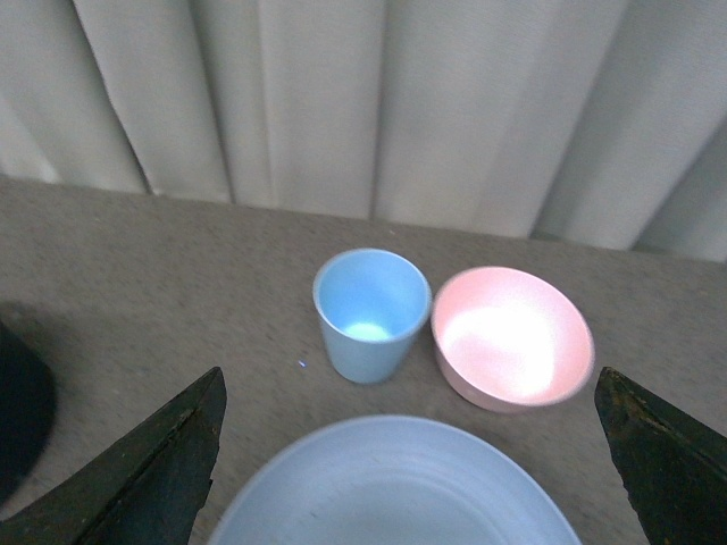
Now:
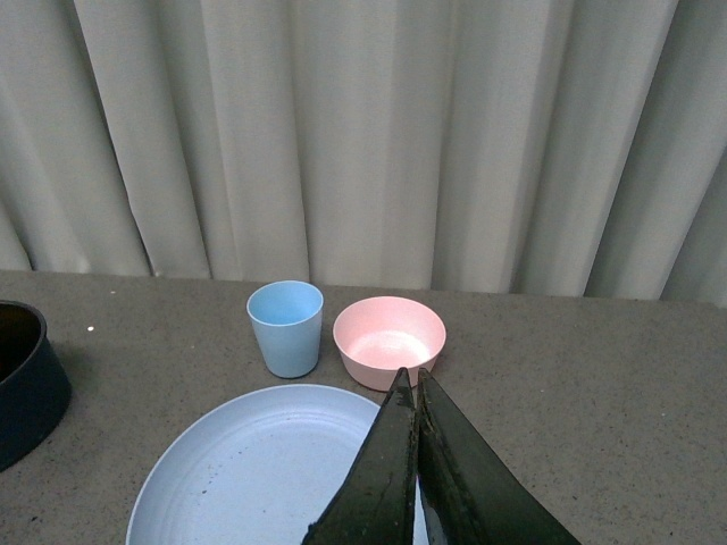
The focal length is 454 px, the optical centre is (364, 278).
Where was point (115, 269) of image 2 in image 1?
[96, 182]
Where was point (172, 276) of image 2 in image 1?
[177, 196]
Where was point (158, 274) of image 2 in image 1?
[158, 192]
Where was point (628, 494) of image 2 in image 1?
out of view
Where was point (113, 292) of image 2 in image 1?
[97, 218]
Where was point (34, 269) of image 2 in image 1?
out of view
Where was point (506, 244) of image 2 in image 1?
[656, 191]
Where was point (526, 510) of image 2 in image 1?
on the gripper
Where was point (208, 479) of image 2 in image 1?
out of view
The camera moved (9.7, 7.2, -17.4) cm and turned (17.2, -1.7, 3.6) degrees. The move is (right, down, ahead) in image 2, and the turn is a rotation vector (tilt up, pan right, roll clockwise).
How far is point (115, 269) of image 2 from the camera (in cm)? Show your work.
In image 1: (96, 182)
Lens distortion: small
With the camera's turn undone = (96, 182) rotated by (-17.2, 1.7, -3.6) degrees = (116, 336)
Parallax in y = 336 - 269 = 67 px
Pixels from centre = 336 - 278 = 58 px
Depth = (focal length * move down - pixels from centre * move ahead) / parallax = (454 * 7.2 - 58 * (-17.4)) / 67 = (3268.8 - (-1009.2)) / 67 = 4278 / 67 = 63.9 cm
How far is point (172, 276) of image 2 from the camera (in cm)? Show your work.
In image 1: (177, 196)
Lens distortion: small
With the camera's turn undone = (177, 196) rotated by (-17.2, 1.7, -3.6) degrees = (193, 345)
Parallax in y = 345 - 276 = 69 px
Pixels from centre = 345 - 278 = 67 px
Depth = (focal length * move down - pixels from centre * move ahead) / parallax = (454 * 7.2 - 67 * (-17.4)) / 69 = (3268.8 - (-1165.8)) / 69 = 4434.6 / 69 = 64.3 cm
